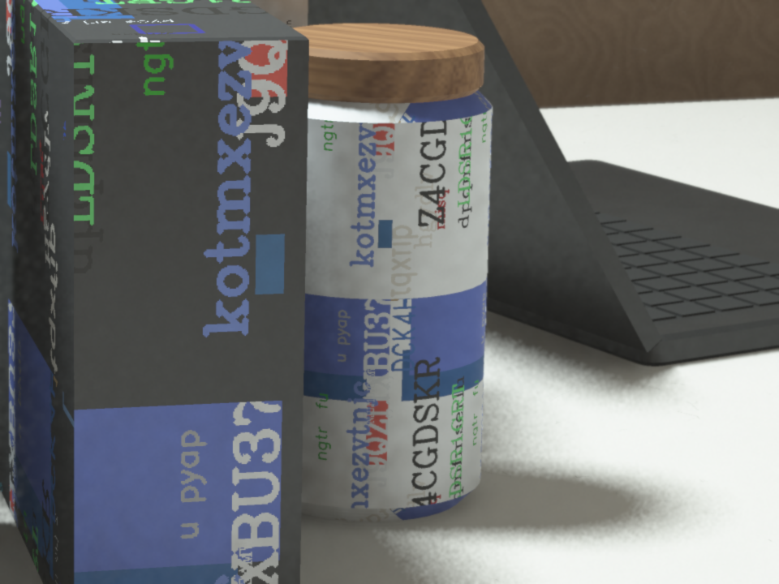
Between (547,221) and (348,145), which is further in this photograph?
(547,221)

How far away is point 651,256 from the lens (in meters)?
1.228

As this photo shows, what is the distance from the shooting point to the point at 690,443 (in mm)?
998

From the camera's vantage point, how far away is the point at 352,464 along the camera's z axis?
35.19 inches

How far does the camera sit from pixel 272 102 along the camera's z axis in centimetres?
76.4

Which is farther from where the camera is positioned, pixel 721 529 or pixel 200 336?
pixel 721 529

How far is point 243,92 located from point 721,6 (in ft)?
3.451

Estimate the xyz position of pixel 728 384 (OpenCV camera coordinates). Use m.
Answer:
(0.122, 0.033, 1.075)

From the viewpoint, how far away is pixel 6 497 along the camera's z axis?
2.991 feet

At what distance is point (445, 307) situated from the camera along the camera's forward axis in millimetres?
891

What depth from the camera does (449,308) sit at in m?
0.892

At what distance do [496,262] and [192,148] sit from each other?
15.45 inches

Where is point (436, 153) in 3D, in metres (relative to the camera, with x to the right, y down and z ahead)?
(0.014, -0.041, 0.877)

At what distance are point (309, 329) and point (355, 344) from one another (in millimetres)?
15

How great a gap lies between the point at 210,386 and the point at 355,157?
12.1 cm

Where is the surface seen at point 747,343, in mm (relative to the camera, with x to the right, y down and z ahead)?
(135, 19, 1117)

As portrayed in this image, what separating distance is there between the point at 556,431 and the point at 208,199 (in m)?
0.273

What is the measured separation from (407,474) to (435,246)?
0.230 ft

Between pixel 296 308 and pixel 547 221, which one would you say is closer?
pixel 296 308

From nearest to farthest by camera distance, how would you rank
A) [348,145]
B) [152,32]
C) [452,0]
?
[152,32]
[348,145]
[452,0]

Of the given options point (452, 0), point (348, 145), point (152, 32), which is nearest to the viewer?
point (152, 32)

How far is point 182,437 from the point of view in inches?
30.63

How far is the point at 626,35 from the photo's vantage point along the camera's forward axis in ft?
5.773
